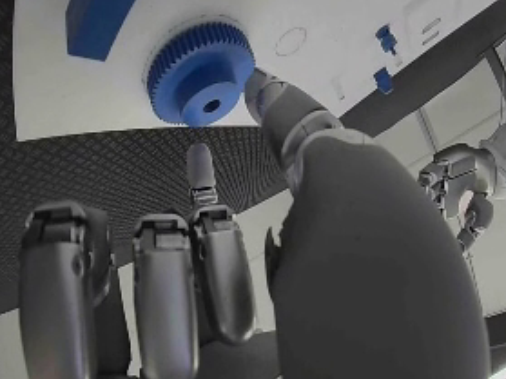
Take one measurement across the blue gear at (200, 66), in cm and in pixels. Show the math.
Real size: about 4.7 cm
Endpoints: (200, 24), (200, 126)
Apparent size = 126 - 24 = 102 px
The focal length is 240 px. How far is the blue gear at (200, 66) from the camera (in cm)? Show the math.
Depth = focal length * real size / apparent size = 240 * 4.7 / 102 = 11.1 cm
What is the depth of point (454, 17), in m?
0.206
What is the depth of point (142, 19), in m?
0.083
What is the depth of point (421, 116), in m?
1.267
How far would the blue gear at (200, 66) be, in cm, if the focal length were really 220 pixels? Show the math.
Depth = focal length * real size / apparent size = 220 * 4.7 / 102 = 10.1 cm
